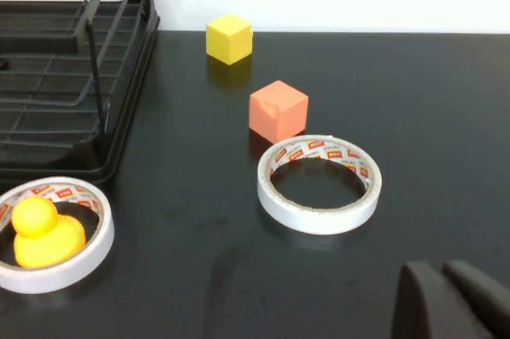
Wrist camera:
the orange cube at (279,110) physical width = 54mm.
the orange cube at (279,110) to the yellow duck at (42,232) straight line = 232mm.
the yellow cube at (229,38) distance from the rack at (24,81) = 220mm.
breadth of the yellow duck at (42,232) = 47mm.
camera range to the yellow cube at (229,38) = 603mm.
